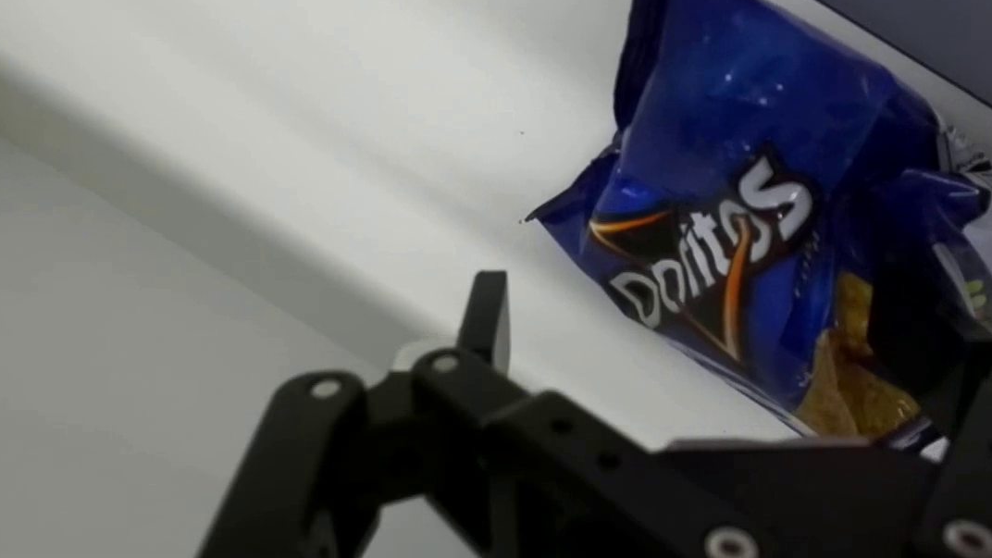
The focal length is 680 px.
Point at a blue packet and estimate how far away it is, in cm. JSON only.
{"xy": [784, 175], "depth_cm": 15.7}
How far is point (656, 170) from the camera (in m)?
0.17
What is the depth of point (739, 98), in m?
0.16
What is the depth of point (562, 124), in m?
0.22
